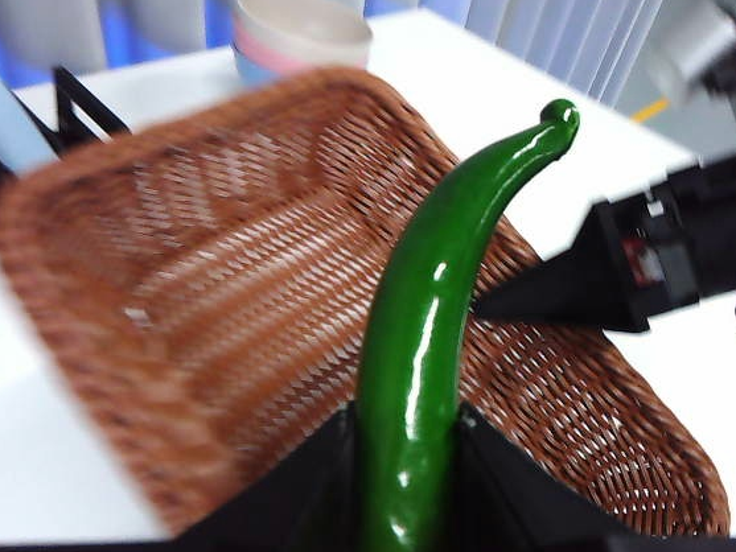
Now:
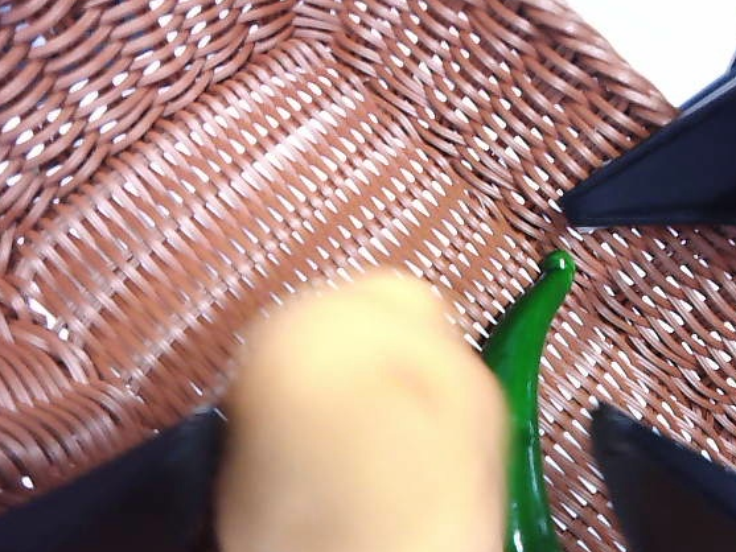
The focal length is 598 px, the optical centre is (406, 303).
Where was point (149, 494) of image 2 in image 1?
on the gripper
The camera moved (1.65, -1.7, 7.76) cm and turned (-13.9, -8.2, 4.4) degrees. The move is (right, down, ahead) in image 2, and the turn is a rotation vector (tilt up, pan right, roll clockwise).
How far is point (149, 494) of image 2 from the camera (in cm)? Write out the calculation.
Same point in image 1: it moves with the camera, so can't triangulate
Depth by eye ~ 9.4 cm
